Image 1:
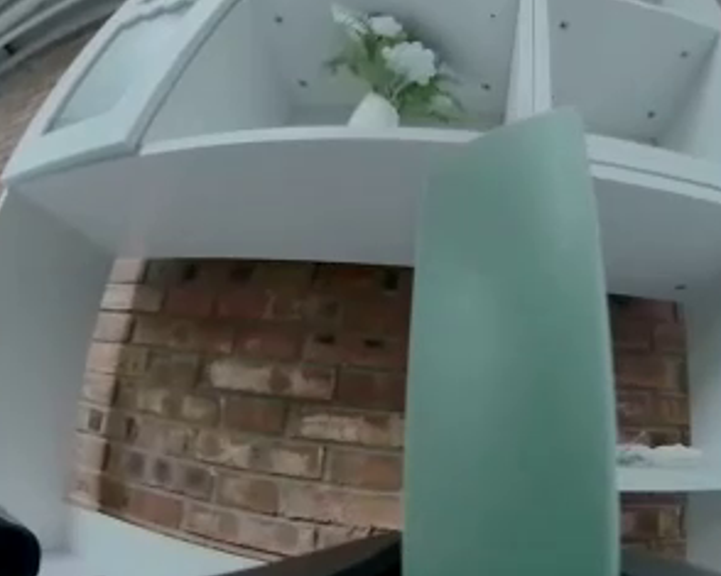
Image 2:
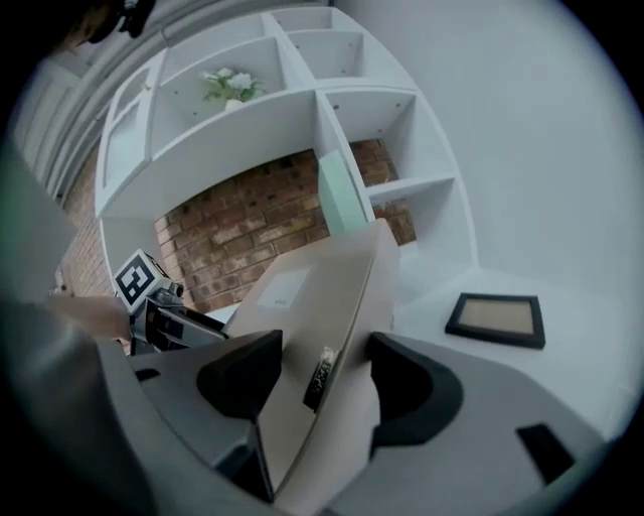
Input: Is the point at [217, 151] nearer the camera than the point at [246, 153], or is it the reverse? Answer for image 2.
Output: Out of the point at [217, 151] and the point at [246, 153], closest to the camera is the point at [217, 151].
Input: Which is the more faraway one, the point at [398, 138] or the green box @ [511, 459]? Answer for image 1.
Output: Of the two, the point at [398, 138] and the green box @ [511, 459], the farther is the point at [398, 138].
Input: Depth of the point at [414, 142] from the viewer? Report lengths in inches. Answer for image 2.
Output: The camera depth at the point at [414, 142] is 13.5 inches.
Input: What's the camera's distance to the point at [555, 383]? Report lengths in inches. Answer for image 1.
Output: The picture puts the point at [555, 383] at a depth of 2.2 inches.
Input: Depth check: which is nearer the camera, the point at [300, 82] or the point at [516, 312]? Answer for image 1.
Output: In the depth comparison of the point at [300, 82] and the point at [516, 312], the closer one is the point at [516, 312].
